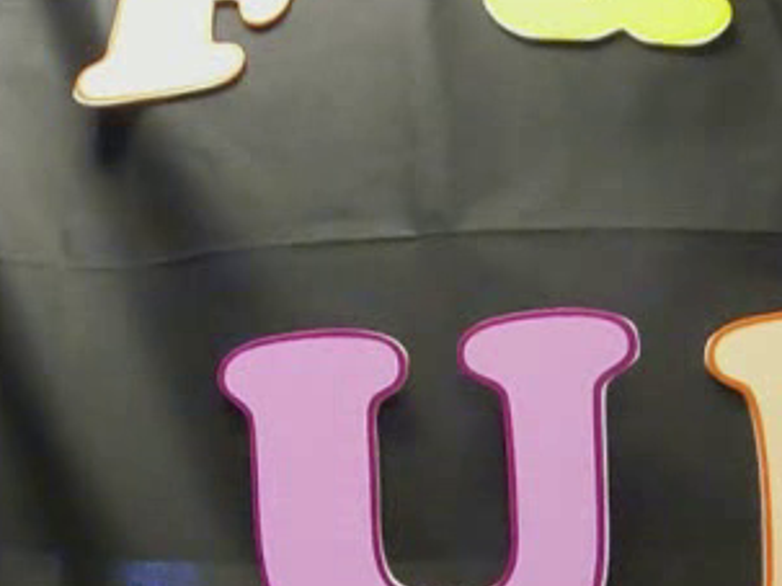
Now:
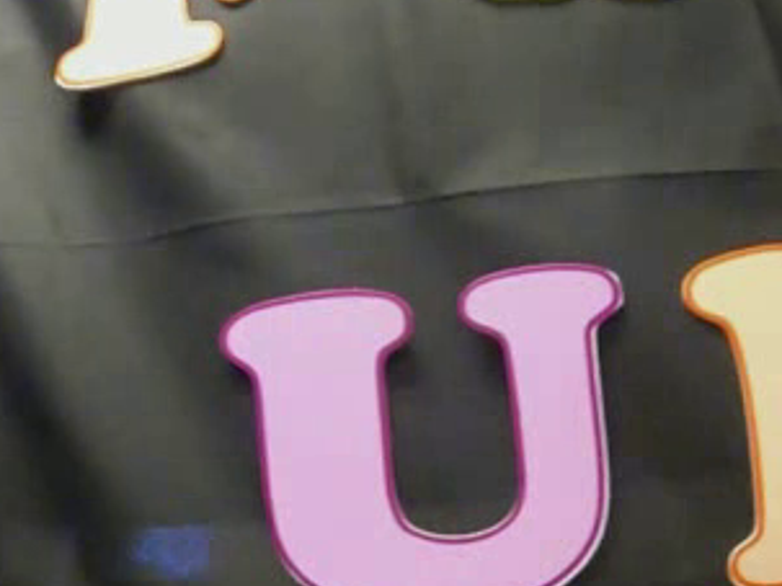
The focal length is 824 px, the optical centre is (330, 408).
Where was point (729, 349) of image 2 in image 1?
[747, 418]
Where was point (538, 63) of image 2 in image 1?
[566, 108]
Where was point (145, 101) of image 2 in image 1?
[165, 123]
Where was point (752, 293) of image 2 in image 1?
[773, 361]
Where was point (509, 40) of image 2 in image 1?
[539, 82]
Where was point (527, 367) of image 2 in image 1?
[529, 423]
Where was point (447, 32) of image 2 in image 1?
[476, 70]
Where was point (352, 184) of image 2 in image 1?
[365, 217]
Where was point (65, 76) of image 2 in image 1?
[84, 91]
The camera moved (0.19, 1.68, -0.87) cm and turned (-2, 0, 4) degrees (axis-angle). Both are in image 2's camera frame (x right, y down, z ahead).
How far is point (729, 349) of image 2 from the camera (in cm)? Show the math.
In image 1: (747, 418)
Lens distortion: too large to triangulate
Estimated depth ~ 61.6 cm
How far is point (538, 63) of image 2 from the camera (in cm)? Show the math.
In image 1: (566, 108)
Lens distortion: too large to triangulate
Estimated depth ~ 68.5 cm
